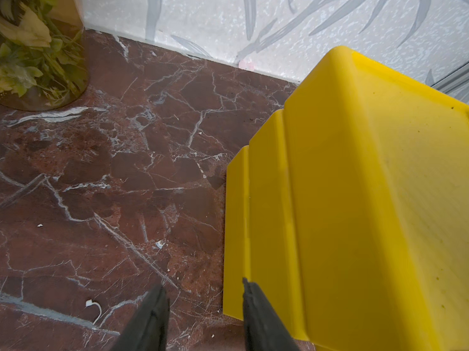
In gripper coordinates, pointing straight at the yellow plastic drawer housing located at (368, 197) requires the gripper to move up.
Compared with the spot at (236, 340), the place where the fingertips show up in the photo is higher.
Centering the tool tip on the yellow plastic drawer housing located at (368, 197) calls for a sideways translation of 93 mm to the right.
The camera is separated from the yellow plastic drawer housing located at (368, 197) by 122 mm.
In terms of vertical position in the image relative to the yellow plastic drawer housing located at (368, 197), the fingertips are further down.
